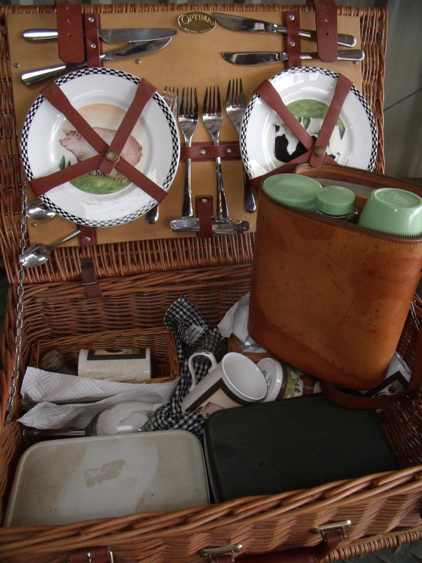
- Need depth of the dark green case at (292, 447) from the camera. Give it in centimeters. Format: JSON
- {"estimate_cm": 64.4}
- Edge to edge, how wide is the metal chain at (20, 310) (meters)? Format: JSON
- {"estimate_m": 0.006}
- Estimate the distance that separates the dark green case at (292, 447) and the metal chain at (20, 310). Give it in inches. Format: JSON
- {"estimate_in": 15.0}
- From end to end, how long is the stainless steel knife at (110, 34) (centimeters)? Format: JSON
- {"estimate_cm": 20.0}
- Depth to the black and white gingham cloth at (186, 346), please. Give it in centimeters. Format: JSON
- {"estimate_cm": 82.9}
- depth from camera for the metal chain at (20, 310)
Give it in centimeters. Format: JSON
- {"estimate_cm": 74.8}
